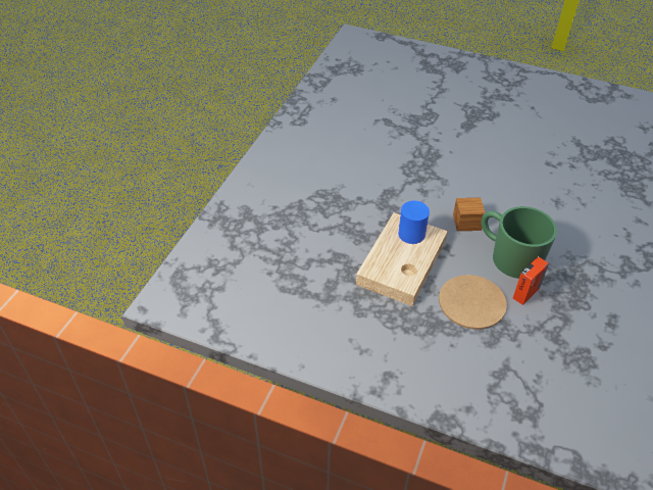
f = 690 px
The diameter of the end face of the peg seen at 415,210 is 0.042 m.
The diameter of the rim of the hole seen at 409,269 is 0.024 m.
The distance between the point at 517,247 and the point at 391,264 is 0.181 m.
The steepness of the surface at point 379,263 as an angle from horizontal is 0°.
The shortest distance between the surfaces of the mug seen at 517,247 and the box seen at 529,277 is 0.005 m.
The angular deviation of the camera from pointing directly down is 43°.
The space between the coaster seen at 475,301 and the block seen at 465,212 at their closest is 0.093 m.
